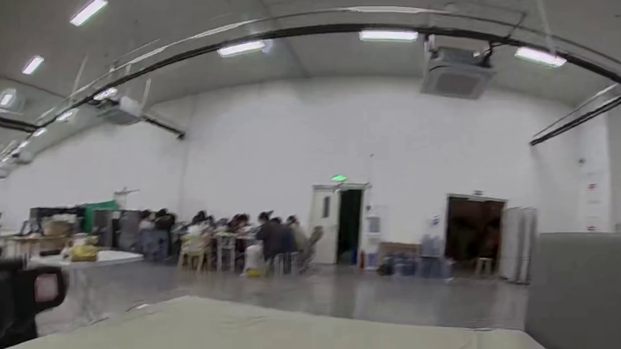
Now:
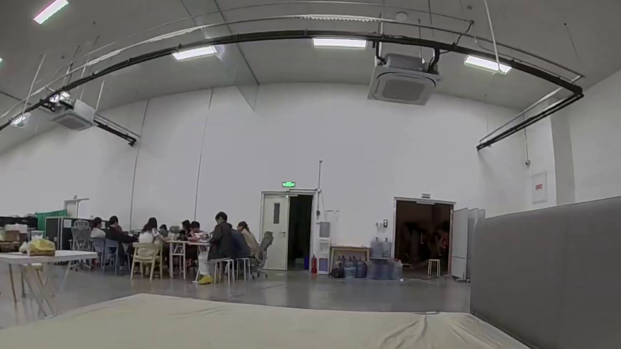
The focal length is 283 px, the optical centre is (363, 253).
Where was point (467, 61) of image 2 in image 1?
[520, 53]
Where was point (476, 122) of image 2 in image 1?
[529, 117]
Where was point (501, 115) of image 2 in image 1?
[555, 109]
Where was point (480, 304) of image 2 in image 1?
[536, 327]
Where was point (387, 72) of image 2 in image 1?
[440, 66]
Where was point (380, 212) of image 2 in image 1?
[430, 208]
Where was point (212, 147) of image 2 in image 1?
[262, 140]
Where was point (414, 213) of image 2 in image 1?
[464, 209]
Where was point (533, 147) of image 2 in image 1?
[587, 144]
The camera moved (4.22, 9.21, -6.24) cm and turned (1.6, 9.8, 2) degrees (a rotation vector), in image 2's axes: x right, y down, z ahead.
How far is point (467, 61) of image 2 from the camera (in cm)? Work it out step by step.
Match in image 1: (520, 53)
Lens distortion: too large to triangulate
Depth by eye ≈ 532.5 cm
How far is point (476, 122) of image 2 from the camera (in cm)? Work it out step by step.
Match in image 1: (529, 117)
Lens distortion: too large to triangulate
Depth by eye ≈ 743.8 cm
